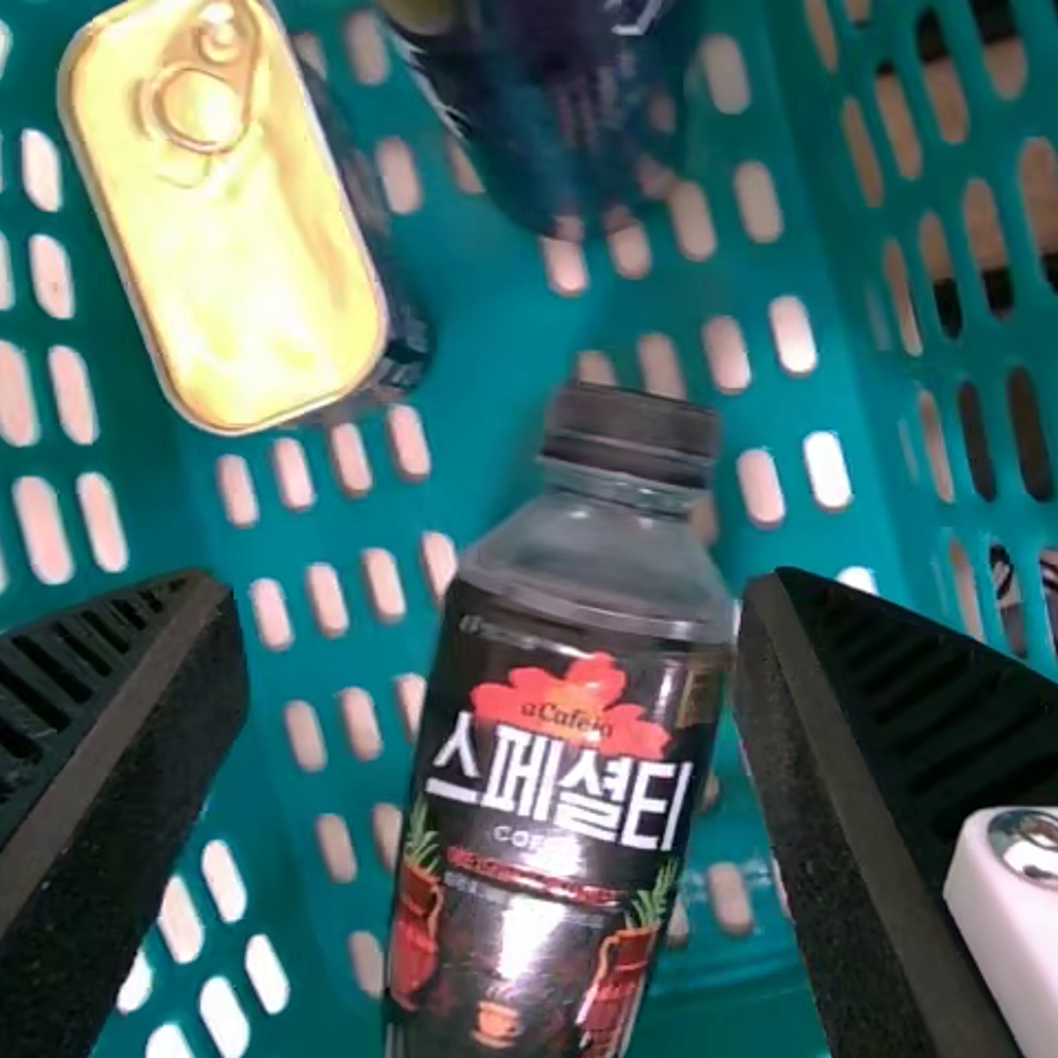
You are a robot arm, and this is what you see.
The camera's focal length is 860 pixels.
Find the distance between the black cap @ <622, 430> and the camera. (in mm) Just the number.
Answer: 184
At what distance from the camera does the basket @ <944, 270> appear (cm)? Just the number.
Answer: 17.1
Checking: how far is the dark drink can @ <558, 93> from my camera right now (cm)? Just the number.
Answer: 13.7
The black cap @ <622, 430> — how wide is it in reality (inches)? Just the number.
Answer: 0.7
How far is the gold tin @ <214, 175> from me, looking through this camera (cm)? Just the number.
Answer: 19.4
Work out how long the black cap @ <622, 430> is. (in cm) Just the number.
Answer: 3.8
